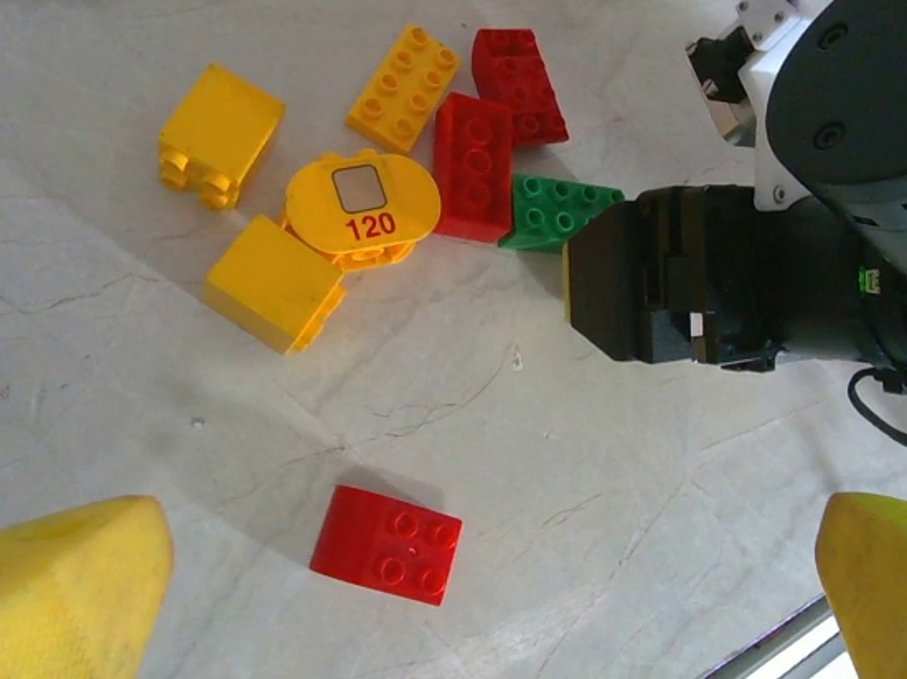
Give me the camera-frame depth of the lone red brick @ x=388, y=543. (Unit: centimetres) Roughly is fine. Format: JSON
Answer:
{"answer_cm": 24}
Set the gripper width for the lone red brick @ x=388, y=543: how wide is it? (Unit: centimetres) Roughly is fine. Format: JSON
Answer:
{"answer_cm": 3}
